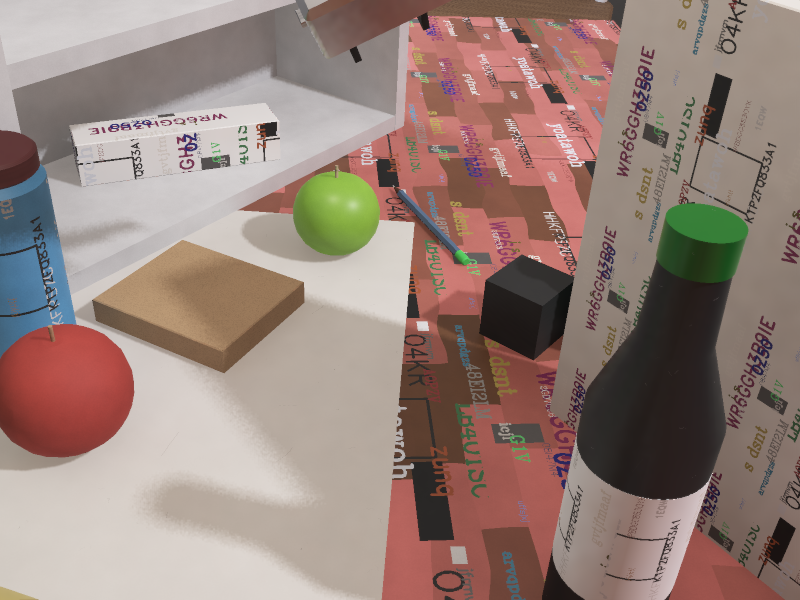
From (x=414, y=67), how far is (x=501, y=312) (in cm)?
56.4

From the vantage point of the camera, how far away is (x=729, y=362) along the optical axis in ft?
1.489

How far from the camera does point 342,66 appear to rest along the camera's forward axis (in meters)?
0.954

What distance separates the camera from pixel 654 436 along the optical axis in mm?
358

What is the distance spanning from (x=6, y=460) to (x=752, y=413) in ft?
1.384

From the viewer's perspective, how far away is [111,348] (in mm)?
523

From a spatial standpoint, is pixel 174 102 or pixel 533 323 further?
pixel 174 102

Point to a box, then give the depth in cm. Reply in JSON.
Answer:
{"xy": [174, 143], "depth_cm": 79.1}

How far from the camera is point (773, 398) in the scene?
1.439 feet

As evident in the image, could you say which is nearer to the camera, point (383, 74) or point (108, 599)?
point (108, 599)

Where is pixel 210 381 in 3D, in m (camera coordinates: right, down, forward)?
(-0.127, 0.055, 0.598)

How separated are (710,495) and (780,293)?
5.32 inches

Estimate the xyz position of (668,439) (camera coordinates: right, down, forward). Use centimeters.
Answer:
(10.8, 5.6, 35.7)

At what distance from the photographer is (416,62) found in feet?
3.688

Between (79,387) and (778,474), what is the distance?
14.74 inches

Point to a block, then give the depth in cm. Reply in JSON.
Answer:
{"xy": [526, 306], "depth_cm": 61.6}

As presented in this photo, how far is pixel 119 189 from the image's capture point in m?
0.779

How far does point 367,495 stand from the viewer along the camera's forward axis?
1.707 ft

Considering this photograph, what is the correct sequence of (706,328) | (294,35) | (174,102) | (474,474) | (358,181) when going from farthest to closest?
(294,35), (174,102), (358,181), (474,474), (706,328)
